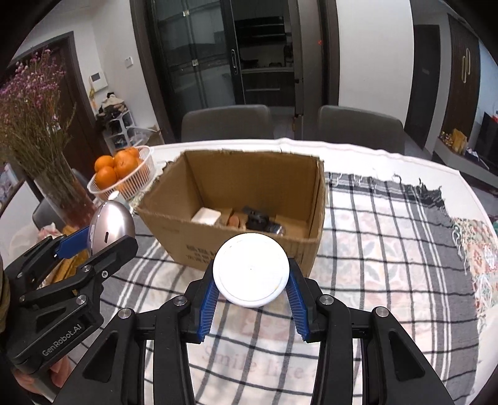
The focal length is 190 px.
- The white-capped bottle located at (251, 269) — depth?
- Measured from the camera, the white-capped bottle located at (251, 269) is 93 millimetres away.
- Grasp planning: width of the white-capped bottle located at (251, 269)?
- Measured across, the white-capped bottle located at (251, 269) comes to 38 millimetres.
